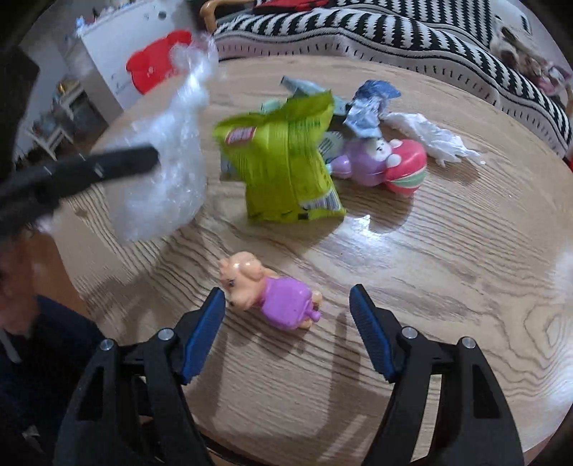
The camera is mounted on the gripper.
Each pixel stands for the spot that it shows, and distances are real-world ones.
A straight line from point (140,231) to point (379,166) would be 15.7 centimeters long.
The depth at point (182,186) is 11.5 centimeters.
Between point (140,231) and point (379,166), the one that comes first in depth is point (140,231).
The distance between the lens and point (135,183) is 10.0 centimeters.
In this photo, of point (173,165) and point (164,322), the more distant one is point (164,322).
